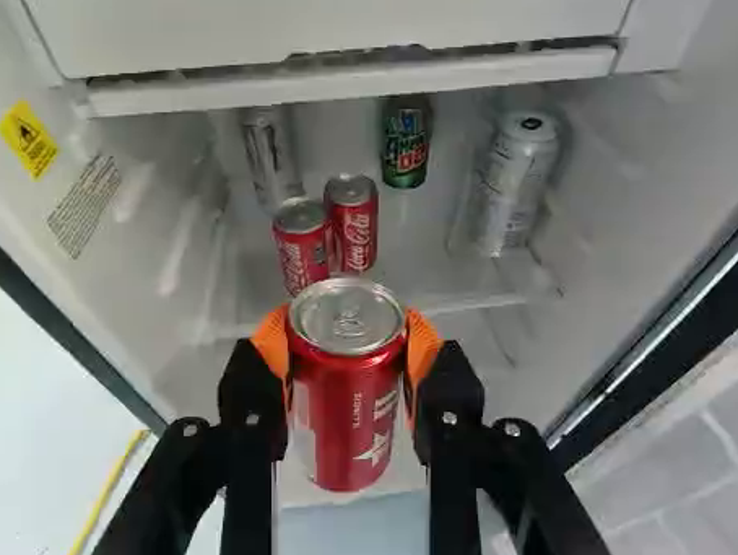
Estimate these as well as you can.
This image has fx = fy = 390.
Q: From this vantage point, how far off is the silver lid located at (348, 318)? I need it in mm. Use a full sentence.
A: As far as I can tell, the silver lid located at (348, 318) is 172 mm from the camera.
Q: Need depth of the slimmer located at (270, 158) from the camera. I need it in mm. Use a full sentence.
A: In camera coordinates, the slimmer located at (270, 158) has a depth of 460 mm.
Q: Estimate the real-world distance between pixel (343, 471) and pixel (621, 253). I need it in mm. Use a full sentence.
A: The estimated distance from pixel (621, 253) to pixel (343, 471) is 288 mm.
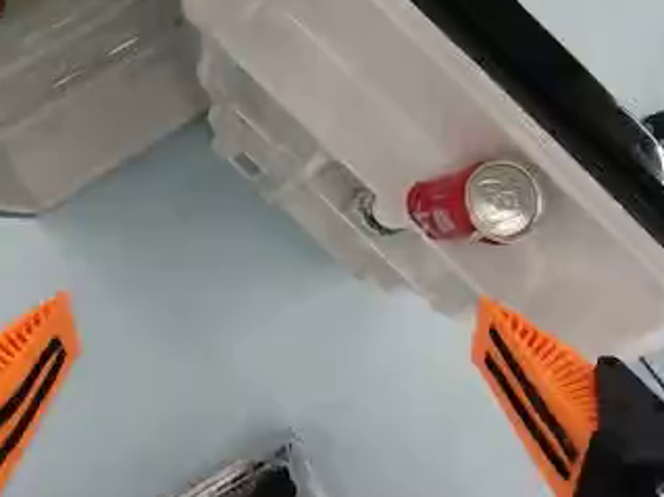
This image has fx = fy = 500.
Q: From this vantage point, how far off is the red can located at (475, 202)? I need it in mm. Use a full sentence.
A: As far as I can tell, the red can located at (475, 202) is 326 mm from the camera.
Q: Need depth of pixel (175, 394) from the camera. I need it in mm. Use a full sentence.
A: In camera coordinates, pixel (175, 394) has a depth of 994 mm.
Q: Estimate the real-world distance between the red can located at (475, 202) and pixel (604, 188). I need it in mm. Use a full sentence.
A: The estimated distance from pixel (604, 188) to the red can located at (475, 202) is 70 mm.
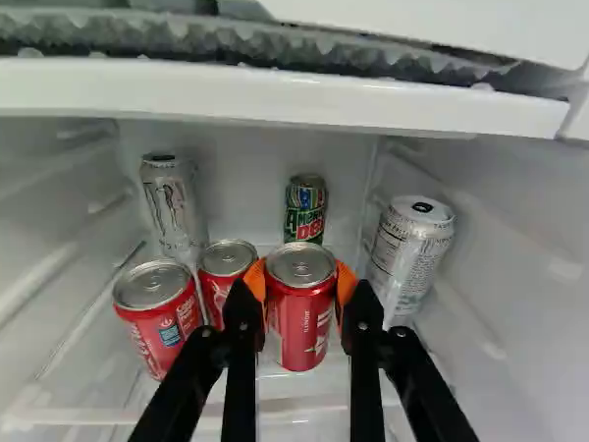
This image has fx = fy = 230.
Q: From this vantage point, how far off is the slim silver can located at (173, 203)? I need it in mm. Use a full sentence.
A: As far as I can tell, the slim silver can located at (173, 203) is 295 mm from the camera.
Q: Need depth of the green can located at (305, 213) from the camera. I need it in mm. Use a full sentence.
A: In camera coordinates, the green can located at (305, 213) has a depth of 347 mm.
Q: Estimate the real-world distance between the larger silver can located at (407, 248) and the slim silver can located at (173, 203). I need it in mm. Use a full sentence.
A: The estimated distance from the slim silver can located at (173, 203) to the larger silver can located at (407, 248) is 270 mm.
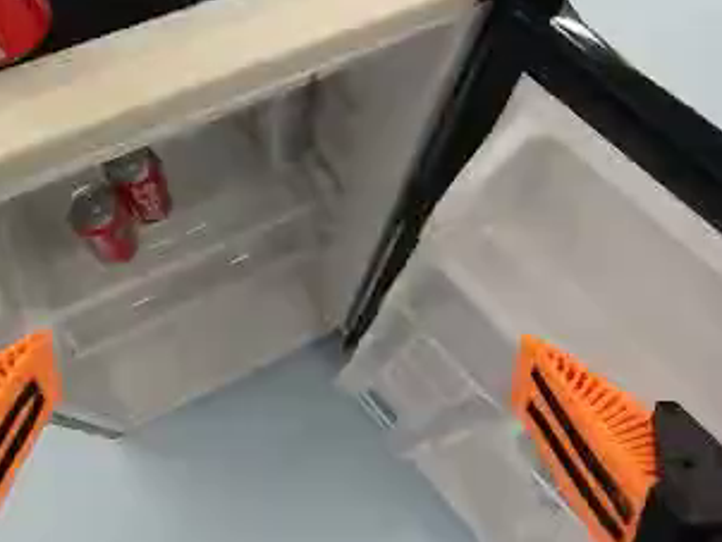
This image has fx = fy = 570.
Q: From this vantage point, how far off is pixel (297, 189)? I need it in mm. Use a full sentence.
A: As far as I can tell, pixel (297, 189) is 704 mm from the camera.
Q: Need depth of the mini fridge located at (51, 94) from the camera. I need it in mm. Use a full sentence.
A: In camera coordinates, the mini fridge located at (51, 94) has a depth of 253 mm.
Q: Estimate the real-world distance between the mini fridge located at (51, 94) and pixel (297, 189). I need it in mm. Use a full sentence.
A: The estimated distance from pixel (297, 189) to the mini fridge located at (51, 94) is 456 mm.
